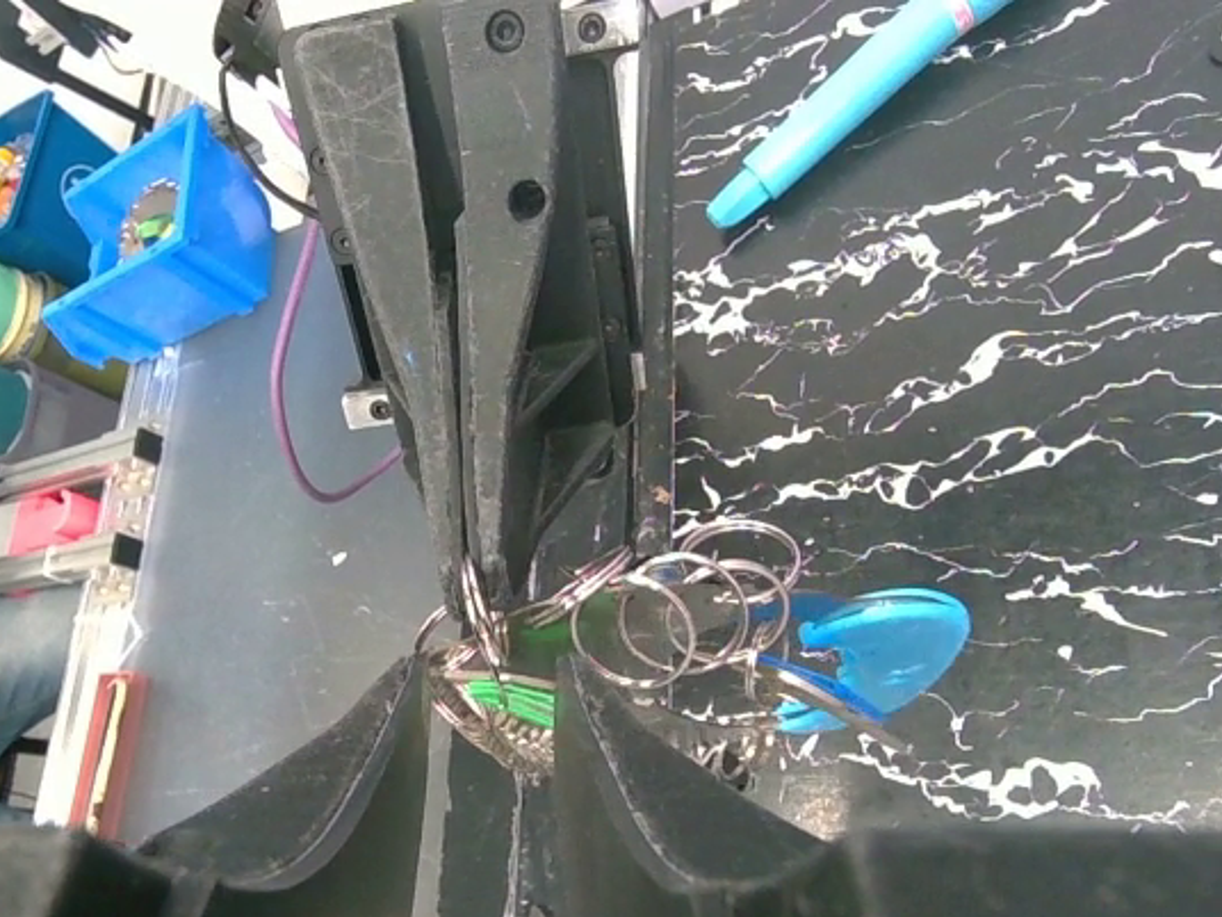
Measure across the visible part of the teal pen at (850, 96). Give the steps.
Physical span ≈ 3.3 cm
Endpoints: (833, 76), (868, 118)
Span in the image = √((868 − 833)² + (118 − 76)²) = 55 px
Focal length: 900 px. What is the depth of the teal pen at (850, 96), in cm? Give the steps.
Distance = focal length × physical span / span in the image = 900 × 3.3 / 55 = 54.0 cm
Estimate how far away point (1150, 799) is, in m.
0.378
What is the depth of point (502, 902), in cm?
53.3
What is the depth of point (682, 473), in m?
0.549
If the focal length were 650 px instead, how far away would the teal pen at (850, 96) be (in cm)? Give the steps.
Distance = focal length × physical span / span in the image = 650 × 3.3 / 55 = 39.0 cm
